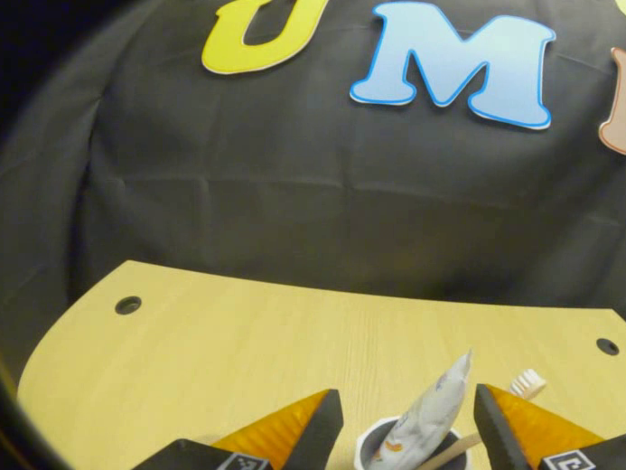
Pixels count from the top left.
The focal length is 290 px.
the spot at x=427, y=324 distance to camera (inches): 17.0
the spot at x=359, y=203 depth from viewpoint (inches): 23.3
the spot at x=471, y=156 camera range (inches): 19.9
the spot at x=464, y=164 camera range (inches): 20.3
the spot at x=301, y=292 observed depth (inches): 20.9
